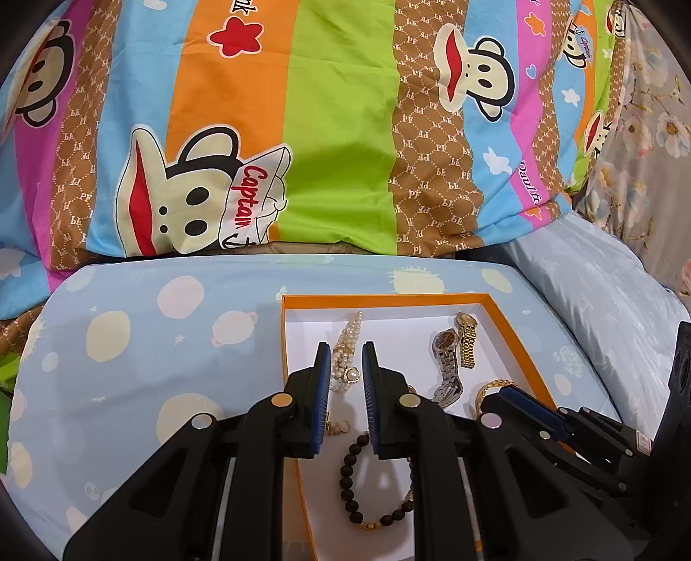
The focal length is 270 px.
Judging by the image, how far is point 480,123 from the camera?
1.170 ft

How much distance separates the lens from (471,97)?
33.9cm

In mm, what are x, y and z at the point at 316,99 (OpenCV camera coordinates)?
(-34, -214, 260)

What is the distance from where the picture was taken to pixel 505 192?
1.255 ft

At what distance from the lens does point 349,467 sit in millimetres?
133

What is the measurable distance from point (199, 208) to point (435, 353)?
0.913ft

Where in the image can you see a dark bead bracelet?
[367, 487]

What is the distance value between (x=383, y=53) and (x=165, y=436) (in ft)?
1.569

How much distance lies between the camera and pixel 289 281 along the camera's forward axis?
0.245 m

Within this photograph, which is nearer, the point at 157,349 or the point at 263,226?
the point at 157,349

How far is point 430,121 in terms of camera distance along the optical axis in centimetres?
33.0

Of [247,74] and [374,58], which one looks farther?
[374,58]

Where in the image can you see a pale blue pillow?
(605,294)

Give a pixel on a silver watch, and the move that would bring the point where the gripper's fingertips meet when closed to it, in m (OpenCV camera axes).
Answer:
[447,367], offset (0.086, 0.038, 0.072)

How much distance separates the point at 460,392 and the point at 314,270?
0.580ft

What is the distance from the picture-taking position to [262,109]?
0.242 metres

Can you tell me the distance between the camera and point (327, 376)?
10.5cm

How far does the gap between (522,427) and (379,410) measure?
0.097 meters

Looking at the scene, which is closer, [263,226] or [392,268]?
[263,226]

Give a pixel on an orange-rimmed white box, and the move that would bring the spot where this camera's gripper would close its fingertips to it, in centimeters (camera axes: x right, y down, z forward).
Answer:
[388,299], offset (3.7, -1.8, 9.1)

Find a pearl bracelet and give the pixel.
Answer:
(347, 345)

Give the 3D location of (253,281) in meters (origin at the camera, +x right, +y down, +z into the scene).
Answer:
(-0.085, 0.001, 0.236)

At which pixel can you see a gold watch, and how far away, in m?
(467, 339), 0.229 m
